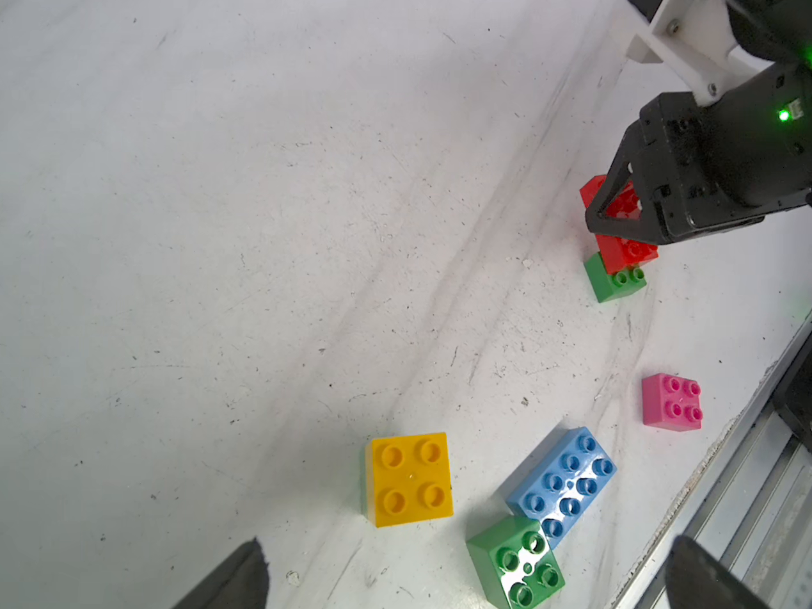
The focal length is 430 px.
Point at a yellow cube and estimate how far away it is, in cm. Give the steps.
Position in the image: (409, 488)
Edge pixels: (366, 484), (450, 476)
Size in the image = √((450 - 366)² + (484 - 476)²) = 84 px
Real size ≈ 3.4 cm
Distance = focal length · real size / size in the image = 430 · 3.4 / 84 = 17.4 cm
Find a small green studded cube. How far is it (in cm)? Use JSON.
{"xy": [511, 554], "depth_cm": 21.1}
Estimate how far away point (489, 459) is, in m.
0.261
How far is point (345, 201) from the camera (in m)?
0.286
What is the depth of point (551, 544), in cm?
23.6
